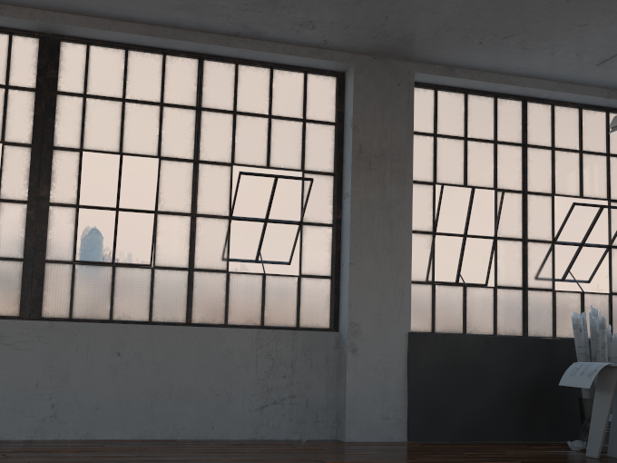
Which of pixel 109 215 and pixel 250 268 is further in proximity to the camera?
pixel 250 268

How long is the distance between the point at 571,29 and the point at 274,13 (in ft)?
7.57

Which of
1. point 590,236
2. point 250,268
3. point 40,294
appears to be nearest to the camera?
point 40,294

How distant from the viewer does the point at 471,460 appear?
5.53m

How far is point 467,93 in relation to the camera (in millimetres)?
7482

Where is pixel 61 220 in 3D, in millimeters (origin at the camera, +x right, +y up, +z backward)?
(-1941, 88, -6313)

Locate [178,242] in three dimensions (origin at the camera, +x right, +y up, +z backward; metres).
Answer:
(-1.06, -0.09, -6.55)

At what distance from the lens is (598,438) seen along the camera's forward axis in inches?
231

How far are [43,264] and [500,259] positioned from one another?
3981 millimetres

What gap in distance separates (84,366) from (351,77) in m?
3.25

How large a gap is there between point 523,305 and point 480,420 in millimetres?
1205

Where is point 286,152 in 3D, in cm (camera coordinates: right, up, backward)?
(-19, 68, -692)

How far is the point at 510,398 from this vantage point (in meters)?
6.90

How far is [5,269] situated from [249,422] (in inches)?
88.5

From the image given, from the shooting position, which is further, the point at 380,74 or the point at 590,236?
the point at 590,236

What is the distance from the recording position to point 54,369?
6.07m

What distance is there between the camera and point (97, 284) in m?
6.32

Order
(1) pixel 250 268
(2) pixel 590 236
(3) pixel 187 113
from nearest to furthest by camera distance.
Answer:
1. (3) pixel 187 113
2. (2) pixel 590 236
3. (1) pixel 250 268

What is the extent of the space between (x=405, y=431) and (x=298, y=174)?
11.4m

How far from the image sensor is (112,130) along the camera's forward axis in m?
6.52

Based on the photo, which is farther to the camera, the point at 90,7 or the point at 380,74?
the point at 380,74

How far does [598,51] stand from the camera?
6729 millimetres

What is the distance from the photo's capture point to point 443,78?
7.22 meters
